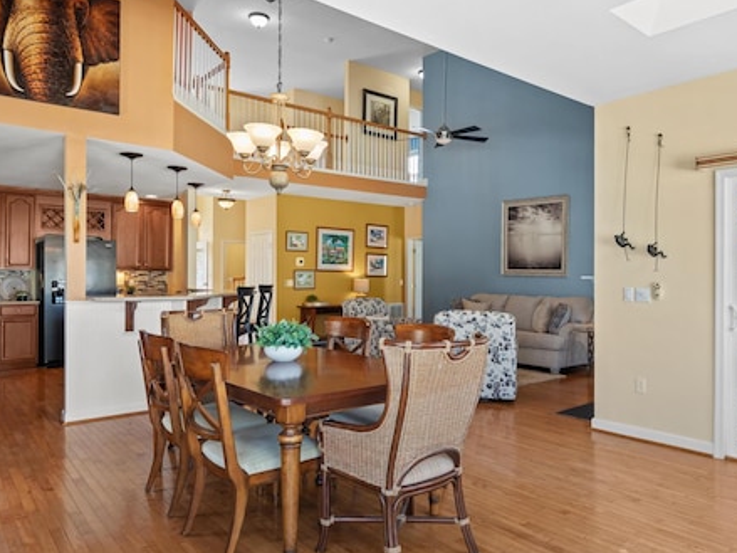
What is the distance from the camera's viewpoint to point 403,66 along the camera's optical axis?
1068cm

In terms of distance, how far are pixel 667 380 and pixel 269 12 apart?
694 cm

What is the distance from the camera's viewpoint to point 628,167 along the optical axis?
4.49 meters

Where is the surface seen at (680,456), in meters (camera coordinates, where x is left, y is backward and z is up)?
(-2.24, -3.96, -1.29)

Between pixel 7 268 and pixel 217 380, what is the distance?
6685 millimetres

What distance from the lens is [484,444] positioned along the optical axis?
421 cm

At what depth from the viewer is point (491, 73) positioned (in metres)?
9.30

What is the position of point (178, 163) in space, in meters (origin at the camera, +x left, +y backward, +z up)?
(2.03, -6.09, 1.21)

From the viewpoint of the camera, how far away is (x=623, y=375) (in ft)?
14.7

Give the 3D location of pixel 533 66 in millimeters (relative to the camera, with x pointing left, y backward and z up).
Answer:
(-1137, -3829, 1446)

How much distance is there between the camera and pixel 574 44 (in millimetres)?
3459

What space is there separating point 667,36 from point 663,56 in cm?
34

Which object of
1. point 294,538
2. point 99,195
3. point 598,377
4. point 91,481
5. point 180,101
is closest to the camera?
point 294,538

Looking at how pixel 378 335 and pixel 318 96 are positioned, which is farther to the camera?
pixel 318 96

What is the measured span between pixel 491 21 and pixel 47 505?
365 cm

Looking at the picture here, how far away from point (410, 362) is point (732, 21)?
2.75 m

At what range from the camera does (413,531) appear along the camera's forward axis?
2.79 m

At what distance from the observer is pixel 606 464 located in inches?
149

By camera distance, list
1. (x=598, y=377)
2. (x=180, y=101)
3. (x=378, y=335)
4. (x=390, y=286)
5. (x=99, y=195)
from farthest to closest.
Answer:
(x=390, y=286) > (x=99, y=195) > (x=378, y=335) > (x=180, y=101) > (x=598, y=377)

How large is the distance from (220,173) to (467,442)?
4.47 m

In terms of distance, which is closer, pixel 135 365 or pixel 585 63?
pixel 585 63

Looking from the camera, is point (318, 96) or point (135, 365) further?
point (318, 96)

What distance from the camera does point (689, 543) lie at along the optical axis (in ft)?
8.67
